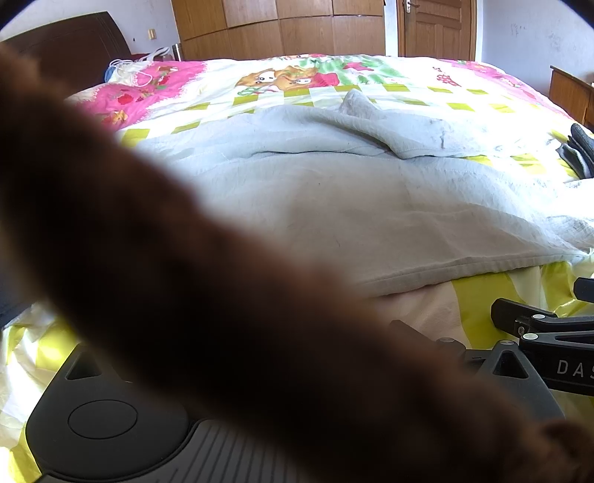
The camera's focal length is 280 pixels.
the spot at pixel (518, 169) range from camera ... 28.1 cm
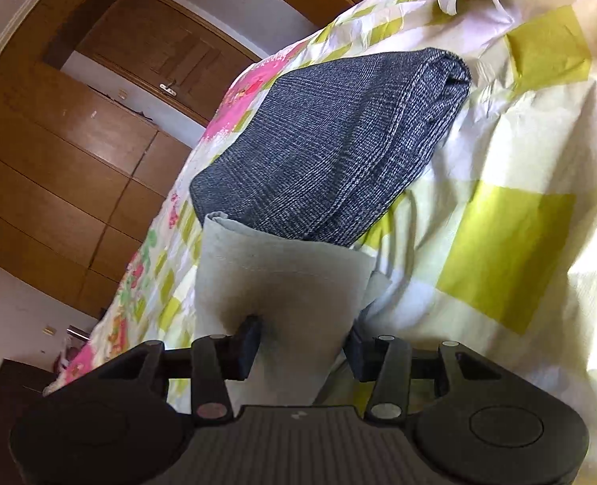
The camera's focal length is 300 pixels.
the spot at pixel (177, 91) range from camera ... 242.1 cm
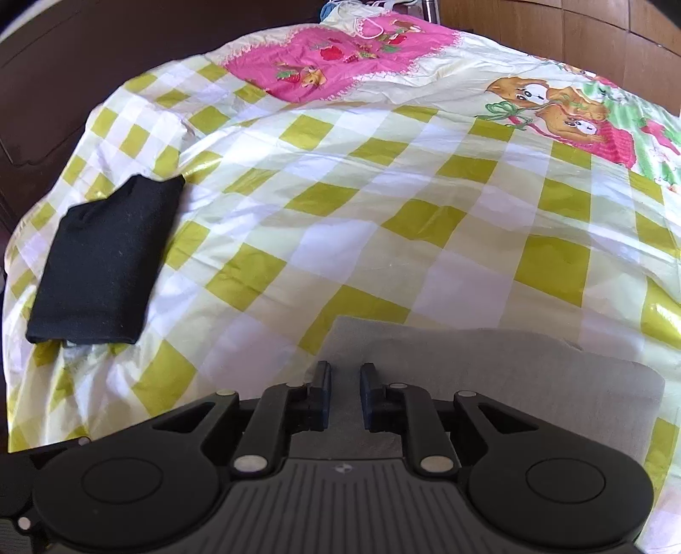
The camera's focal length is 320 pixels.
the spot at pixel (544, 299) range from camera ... 18.5 cm
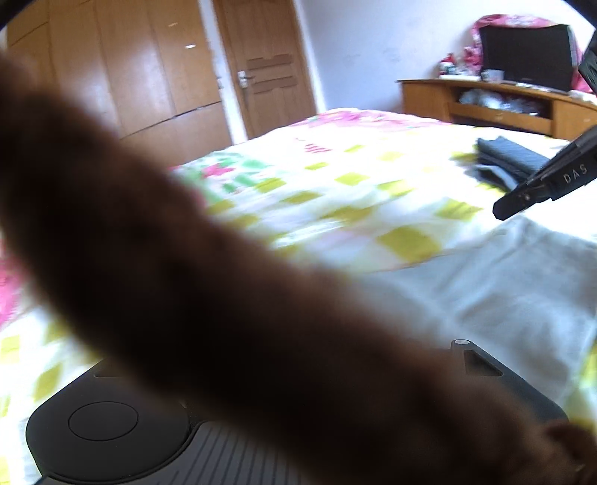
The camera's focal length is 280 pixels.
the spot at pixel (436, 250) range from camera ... 27.5 cm
